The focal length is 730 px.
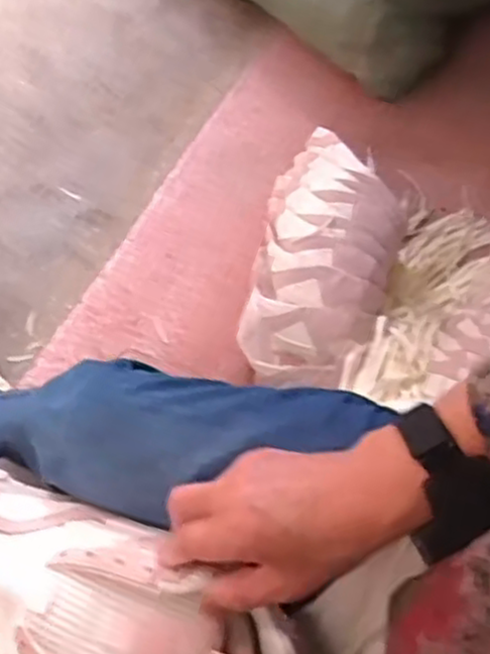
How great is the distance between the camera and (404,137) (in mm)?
1174

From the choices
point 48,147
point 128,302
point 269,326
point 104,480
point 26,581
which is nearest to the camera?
point 26,581

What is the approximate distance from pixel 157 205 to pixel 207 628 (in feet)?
2.37

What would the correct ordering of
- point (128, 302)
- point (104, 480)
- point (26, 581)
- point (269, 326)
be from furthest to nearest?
point (128, 302)
point (269, 326)
point (104, 480)
point (26, 581)

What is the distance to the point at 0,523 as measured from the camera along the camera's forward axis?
0.46m

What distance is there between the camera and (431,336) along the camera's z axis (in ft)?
3.07

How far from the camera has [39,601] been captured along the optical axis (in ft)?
1.40

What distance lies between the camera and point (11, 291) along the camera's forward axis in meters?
1.01

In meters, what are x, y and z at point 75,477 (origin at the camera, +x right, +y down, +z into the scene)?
(-0.110, 0.096, 0.486)

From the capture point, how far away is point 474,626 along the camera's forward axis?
361mm

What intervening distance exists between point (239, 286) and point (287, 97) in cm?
36.1

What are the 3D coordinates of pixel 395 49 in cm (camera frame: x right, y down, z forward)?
(24.4, -44.6, 115.0)

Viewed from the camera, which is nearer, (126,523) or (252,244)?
(126,523)

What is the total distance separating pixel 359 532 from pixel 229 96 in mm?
911

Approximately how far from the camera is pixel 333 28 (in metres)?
1.14

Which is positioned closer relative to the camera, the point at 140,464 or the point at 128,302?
the point at 140,464

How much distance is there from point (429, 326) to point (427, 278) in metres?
0.12

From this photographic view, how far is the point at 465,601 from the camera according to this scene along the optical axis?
1.193 ft

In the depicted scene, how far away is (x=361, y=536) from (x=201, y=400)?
0.14 m

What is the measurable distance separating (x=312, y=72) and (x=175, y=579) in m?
0.96

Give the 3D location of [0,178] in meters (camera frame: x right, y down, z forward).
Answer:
(-0.373, -0.226, 1.083)

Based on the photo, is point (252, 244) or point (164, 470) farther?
point (252, 244)

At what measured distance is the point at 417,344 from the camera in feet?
2.98
